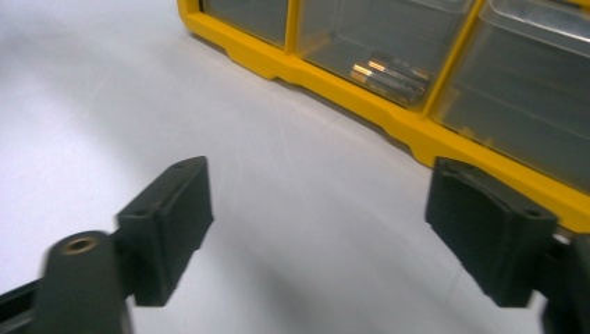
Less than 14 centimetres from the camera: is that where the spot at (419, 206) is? No
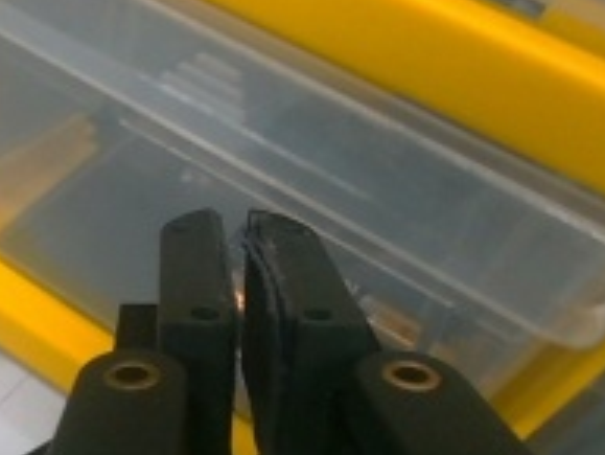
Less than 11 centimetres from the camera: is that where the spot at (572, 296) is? Yes
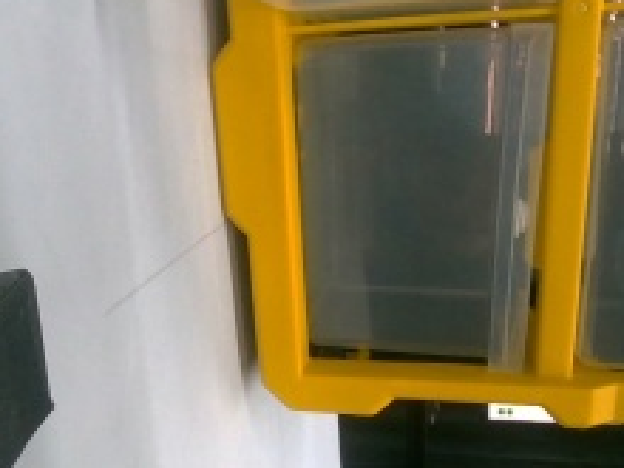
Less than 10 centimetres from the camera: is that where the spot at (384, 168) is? No
